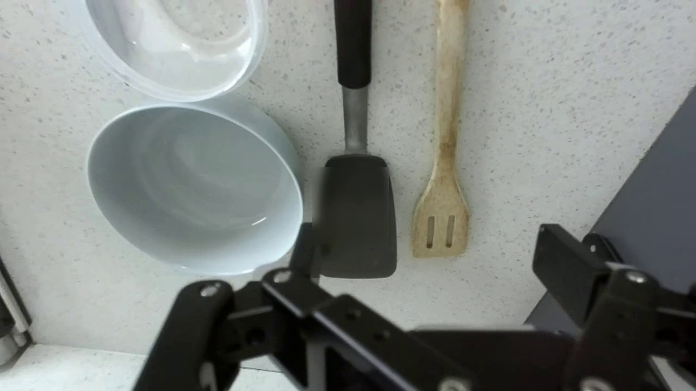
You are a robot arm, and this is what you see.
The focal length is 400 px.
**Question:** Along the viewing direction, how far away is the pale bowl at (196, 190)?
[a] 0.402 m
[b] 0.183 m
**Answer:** [a] 0.402 m

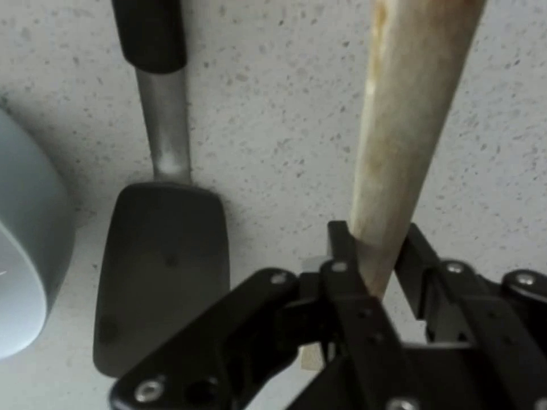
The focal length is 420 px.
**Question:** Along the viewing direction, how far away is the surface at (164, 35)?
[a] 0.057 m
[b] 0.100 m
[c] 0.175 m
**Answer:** [c] 0.175 m

